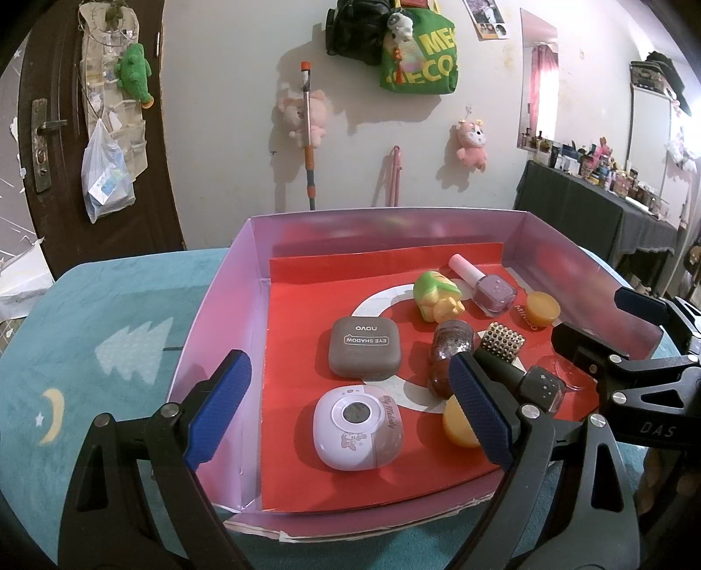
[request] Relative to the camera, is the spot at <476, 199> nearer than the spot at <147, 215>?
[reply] No
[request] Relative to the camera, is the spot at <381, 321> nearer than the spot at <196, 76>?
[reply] Yes
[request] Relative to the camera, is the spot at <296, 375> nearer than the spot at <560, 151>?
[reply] Yes
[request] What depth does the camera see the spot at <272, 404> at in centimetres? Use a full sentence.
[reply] The spot at <272, 404> sits 15.3 cm from the camera.
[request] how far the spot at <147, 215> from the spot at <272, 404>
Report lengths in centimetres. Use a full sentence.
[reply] The straight-line distance between the spot at <147, 215> and the spot at <272, 404> is 113.2 cm.
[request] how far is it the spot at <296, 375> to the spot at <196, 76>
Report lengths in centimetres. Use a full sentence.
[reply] The actual distance between the spot at <296, 375> and the spot at <196, 76> is close to 129.2 cm.
